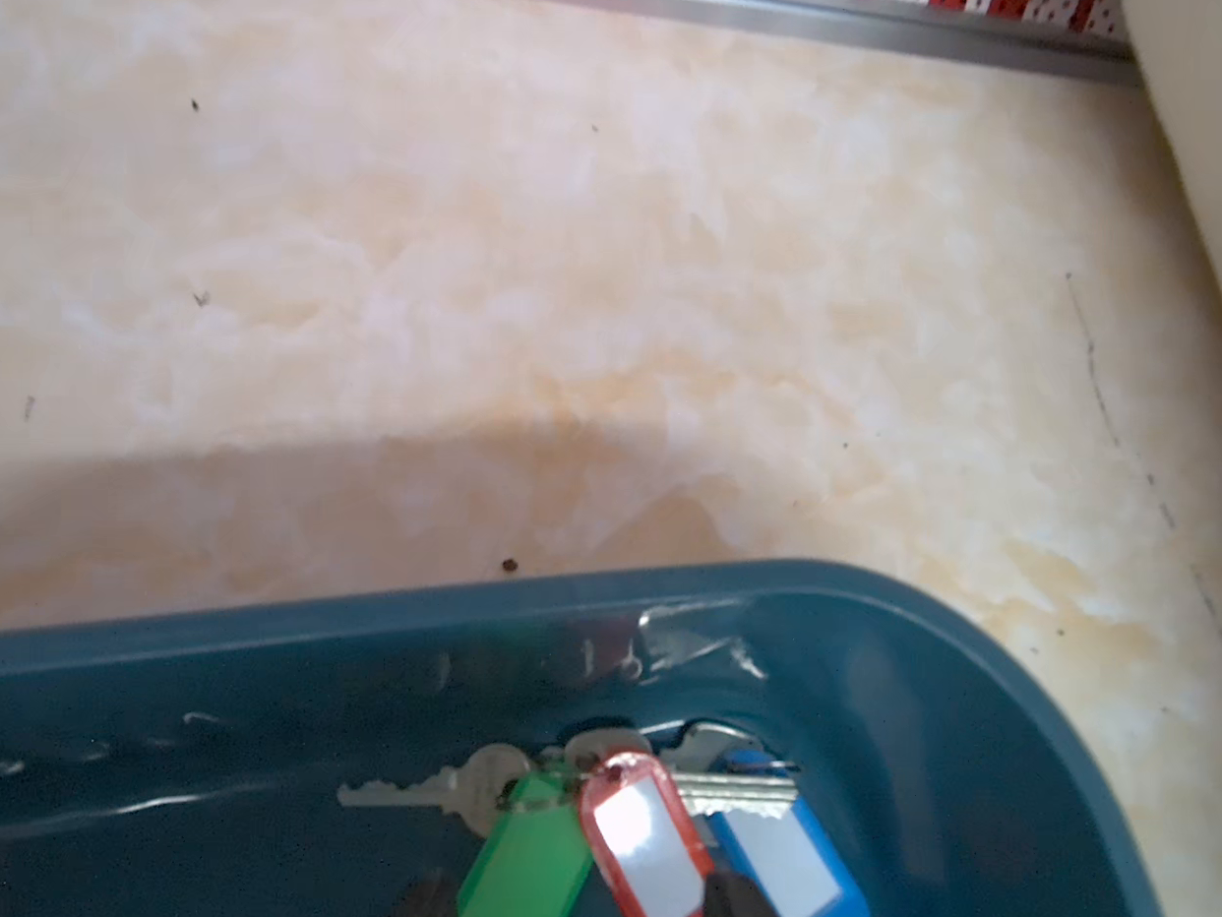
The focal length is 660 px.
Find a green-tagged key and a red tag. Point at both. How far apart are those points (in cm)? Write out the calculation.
Green-tagged key: at (521, 886), depth ~ 13.7 cm
Red tag: at (640, 832), depth ~ 14.3 cm
Difference in the image plane ~ 2.6 cm
Depth difference = 14.3 - 13.7 = 0.6 cm
Straight-line distance = sqrt(difference in the image plane**2 + depth difference**2) = sqrt(2.6**2 + 0.6**2) = 2.7 cm
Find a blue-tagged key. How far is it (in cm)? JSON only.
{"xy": [784, 853], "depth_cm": 15.0}
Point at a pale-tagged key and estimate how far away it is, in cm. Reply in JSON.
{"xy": [469, 792], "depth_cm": 14.5}
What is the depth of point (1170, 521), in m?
0.21
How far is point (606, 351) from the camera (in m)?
0.20
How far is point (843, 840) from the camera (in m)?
0.15
